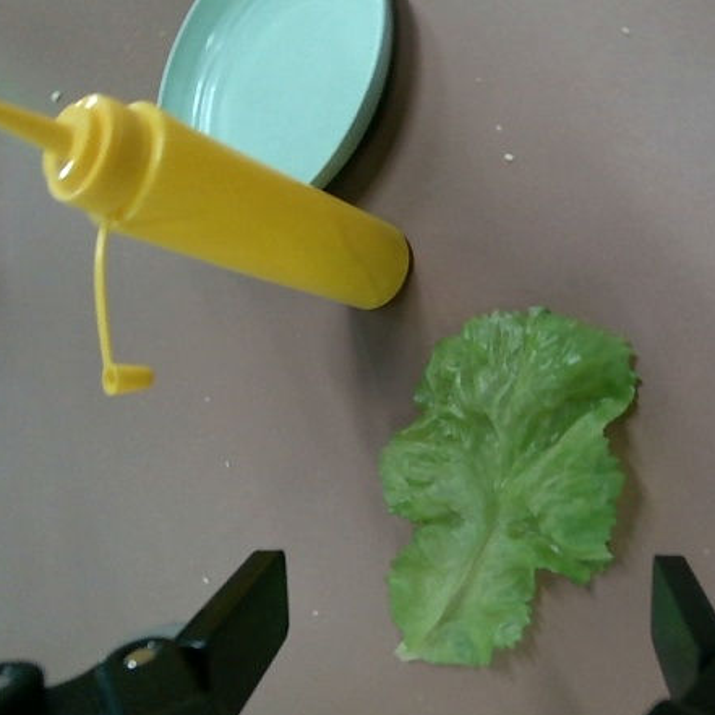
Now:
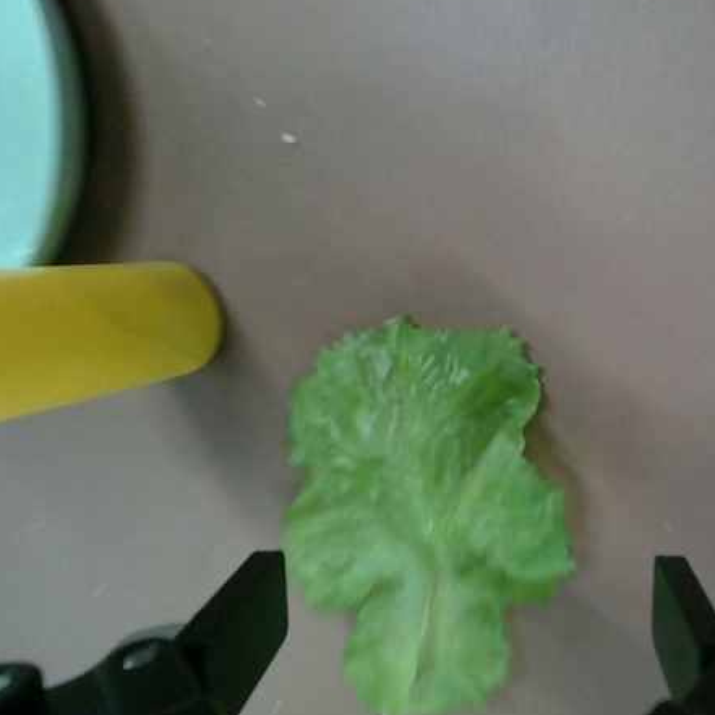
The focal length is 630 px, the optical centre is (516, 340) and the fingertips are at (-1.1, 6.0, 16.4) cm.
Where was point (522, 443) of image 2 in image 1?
[604, 426]
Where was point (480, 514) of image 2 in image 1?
[548, 477]
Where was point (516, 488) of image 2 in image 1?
[586, 454]
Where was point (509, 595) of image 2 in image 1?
[547, 562]
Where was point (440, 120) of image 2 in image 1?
[624, 169]
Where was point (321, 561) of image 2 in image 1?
[406, 476]
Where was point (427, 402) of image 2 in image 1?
[538, 371]
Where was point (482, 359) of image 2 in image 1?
[595, 352]
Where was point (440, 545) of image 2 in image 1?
[505, 503]
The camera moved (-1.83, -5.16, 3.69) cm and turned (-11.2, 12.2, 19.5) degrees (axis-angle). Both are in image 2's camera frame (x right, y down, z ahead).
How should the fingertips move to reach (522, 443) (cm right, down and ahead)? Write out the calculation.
In image 1: (604, 426)
Lens distortion: small
With the camera's turn undone = (604, 426) rotated by (11.2, -12.2, -19.5) degrees = (474, 293)
Shift in y = 293 - 443 = -150 px
Pixels from centre = 293 - 340 = -47 px
Depth = (focal length * move down - pixels from centre * move ahead) / shift = (630 * (-5.16) - (-47) * 3.69) / (-150) = (-3250.8 - (-173.43)) / (-150) = -3077.37 / (-150) = 20.5 cm
Right of the camera = (x - centre x) * depth / focal length = (522 - 516) * 20.5 / 630 = 0.2 cm
Down from the camera = (y - centre y) * depth / focal length = (443 - 340) * 20.5 / 630 = 3.4 cm
From the fingertips = (right, down, depth) - fingertips = (0.2, 3.4, 20.5) - (-1.1, 6.0, 16.4) = (1.3, -2.6, 4.1) cm
Between the fingers? no
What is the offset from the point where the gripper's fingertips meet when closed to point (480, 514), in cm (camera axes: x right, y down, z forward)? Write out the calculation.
In image 1: (548, 477)
Lens distortion: small
With the camera's turn undone = (548, 477) rotated by (11.2, -12.2, -19.5) degrees = (439, 358)
Shift in y = 358 - 514 = -156 px
Pixels from centre = 358 - 340 = 18 px
Depth = (focal length * move down - pixels from centre * move ahead) / shift = (630 * (-5.16) - 18 * 3.69) / (-156) = (-3250.8 - 66.42) / (-156) = -3317.22 / (-156) = 21.3 cm
Right of the camera = (x - centre x) * depth / focal length = (480 - 516) * 21.3 / 630 = -1.2 cm
Down from the camera = (y - centre y) * depth / focal length = (514 - 340) * 21.3 / 630 = 5.9 cm
From the fingertips = (right, down, depth) - fingertips = (-1.2, 5.9, 21.3) - (-1.1, 6.0, 16.4) = (-0.1, -0.1, 4.9) cm
Between the fingers? no
